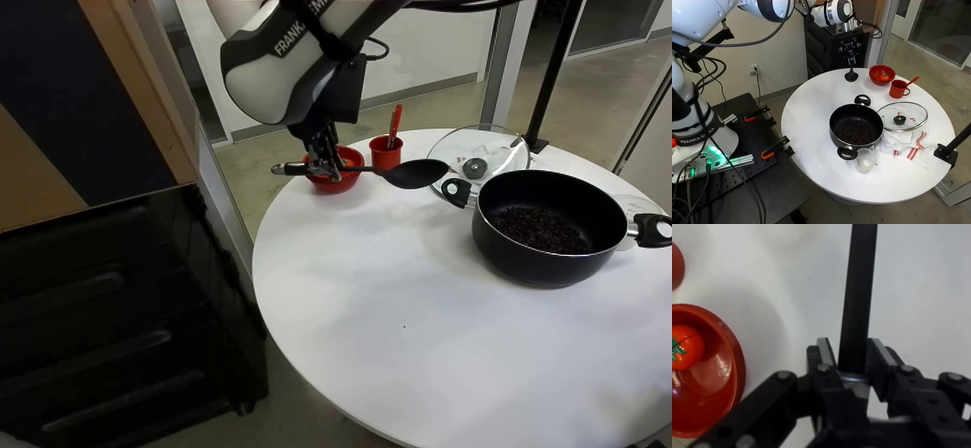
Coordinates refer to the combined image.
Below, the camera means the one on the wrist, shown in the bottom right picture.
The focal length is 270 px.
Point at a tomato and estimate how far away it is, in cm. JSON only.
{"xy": [682, 346], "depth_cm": 32.1}
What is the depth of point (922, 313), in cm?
31.4
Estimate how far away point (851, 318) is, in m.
0.157
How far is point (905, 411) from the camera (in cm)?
11.2
